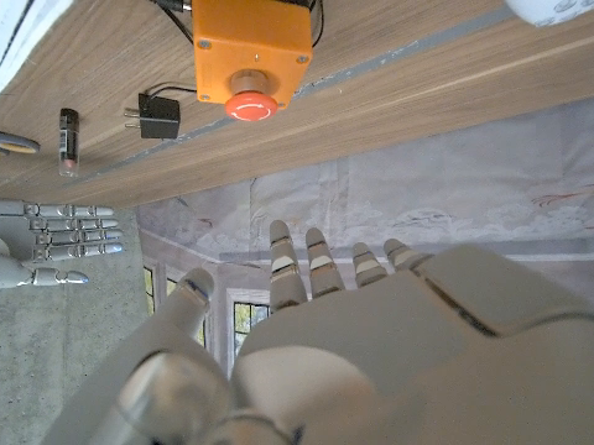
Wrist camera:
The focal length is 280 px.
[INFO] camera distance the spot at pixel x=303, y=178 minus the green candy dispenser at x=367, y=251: no green candy dispenser visible
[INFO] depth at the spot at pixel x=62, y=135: 33.5 centimetres
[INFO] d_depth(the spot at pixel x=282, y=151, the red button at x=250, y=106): 33.6 centimetres
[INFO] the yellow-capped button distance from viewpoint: can't see any yellow-capped button
